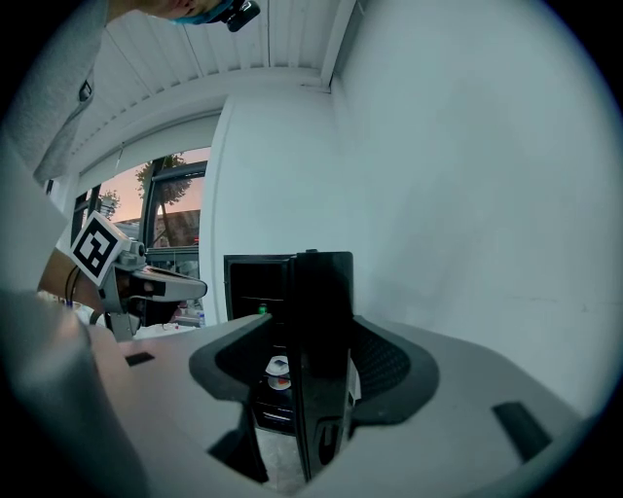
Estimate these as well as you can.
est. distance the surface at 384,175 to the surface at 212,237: 107.0 cm
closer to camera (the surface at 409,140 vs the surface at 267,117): the surface at 409,140
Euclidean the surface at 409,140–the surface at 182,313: 217.7 cm
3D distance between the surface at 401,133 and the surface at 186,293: 81.3 cm
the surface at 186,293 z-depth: 15.5 cm
